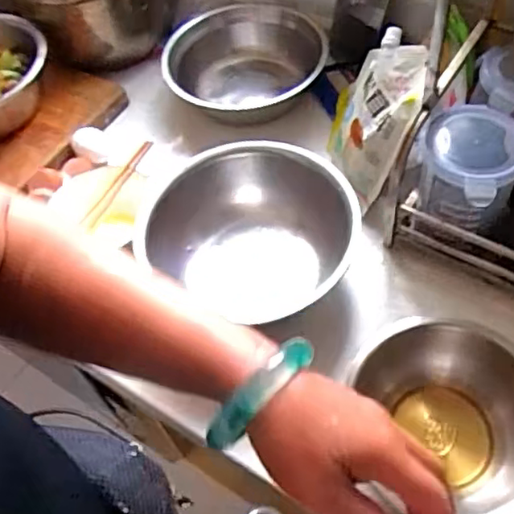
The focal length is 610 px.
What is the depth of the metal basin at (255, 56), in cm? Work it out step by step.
Edge pixels: (160, 62), (326, 62)
Real span: about 23.7 cm
Span in pixels = 326 - 160 = 166 px
Depth = focal length * real span / span in pixels = 610 * 23.7 / 166 = 87.1 cm
